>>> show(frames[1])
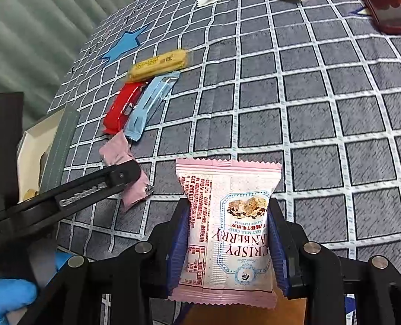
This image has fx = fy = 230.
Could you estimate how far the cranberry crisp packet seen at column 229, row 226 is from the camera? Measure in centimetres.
10.7 centimetres
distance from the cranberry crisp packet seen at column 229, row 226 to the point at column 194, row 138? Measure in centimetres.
11.8 centimetres
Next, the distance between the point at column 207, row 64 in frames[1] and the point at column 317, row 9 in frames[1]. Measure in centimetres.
15.7 centimetres
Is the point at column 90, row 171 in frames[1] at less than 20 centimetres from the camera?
no
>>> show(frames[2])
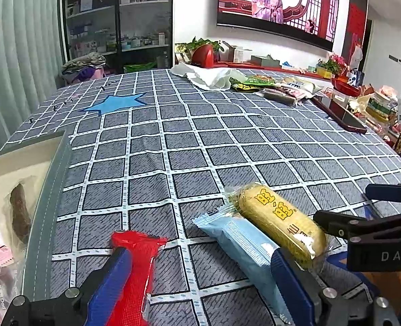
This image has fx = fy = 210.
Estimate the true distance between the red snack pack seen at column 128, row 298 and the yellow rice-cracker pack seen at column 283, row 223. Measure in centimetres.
11.2 centimetres
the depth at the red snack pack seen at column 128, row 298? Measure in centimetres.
8.8 centimetres
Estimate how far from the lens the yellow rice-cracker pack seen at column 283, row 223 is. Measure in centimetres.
13.4 centimetres
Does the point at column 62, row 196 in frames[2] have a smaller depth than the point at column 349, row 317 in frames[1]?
no
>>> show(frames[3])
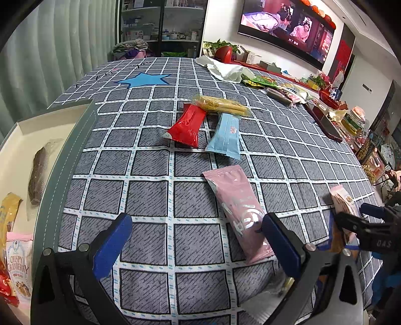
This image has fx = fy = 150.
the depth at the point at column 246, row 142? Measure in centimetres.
18.5 centimetres
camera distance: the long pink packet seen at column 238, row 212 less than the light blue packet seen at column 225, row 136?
yes
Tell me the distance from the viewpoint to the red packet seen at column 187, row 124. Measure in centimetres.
16.1 centimetres
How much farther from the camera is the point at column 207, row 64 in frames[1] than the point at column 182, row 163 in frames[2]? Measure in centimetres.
3.8 centimetres
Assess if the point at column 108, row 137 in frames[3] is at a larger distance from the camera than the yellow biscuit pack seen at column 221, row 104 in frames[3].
no
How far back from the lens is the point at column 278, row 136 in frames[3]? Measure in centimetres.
20.6 centimetres
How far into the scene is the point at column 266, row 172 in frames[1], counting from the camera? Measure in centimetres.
11.7 centimetres
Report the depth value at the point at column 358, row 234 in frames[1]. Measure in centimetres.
11.7 centimetres
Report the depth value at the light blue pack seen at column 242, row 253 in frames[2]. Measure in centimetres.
11.7 centimetres
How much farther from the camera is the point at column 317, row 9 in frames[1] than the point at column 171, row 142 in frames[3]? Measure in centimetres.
3.8 centimetres
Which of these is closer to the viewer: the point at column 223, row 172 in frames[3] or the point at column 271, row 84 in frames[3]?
the point at column 223, row 172 in frames[3]
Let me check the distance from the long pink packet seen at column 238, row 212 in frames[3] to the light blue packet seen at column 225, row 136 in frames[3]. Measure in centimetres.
8.6 centimetres
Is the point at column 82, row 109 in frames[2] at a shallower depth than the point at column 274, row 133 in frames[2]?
no
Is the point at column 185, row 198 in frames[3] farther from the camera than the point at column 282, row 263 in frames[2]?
yes
